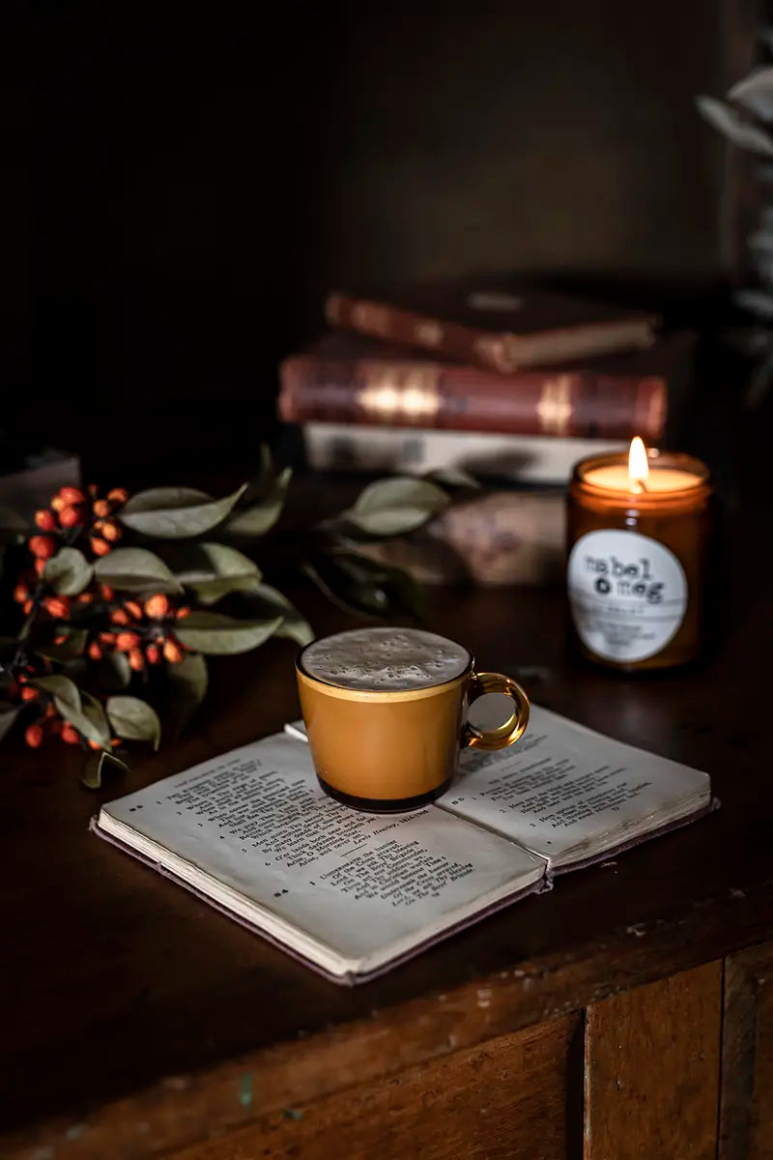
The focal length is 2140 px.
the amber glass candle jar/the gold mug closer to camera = The gold mug.
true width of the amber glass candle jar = 7.0 cm.
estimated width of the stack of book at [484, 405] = 23.7 cm.
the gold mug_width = 7.9 cm.
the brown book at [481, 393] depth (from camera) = 122.5 cm.
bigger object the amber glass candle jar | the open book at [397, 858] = The open book.
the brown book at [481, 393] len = 22.2 cm.
